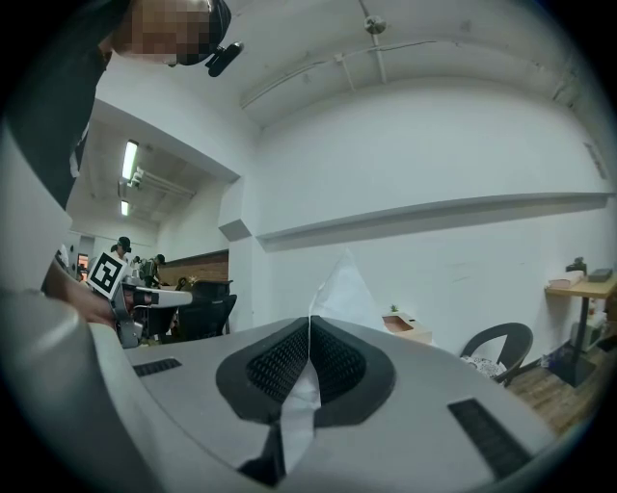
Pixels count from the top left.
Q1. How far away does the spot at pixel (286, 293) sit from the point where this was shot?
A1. Its depth is about 133.2 centimetres.

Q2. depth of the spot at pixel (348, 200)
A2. Close to 102.7 centimetres.

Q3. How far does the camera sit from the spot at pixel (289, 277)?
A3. Somewhere near 134.3 centimetres.

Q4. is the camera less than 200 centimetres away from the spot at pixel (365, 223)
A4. yes

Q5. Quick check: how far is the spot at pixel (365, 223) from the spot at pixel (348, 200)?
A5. Around 23.4 centimetres, point to point.

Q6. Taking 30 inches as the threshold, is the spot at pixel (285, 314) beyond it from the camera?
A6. yes

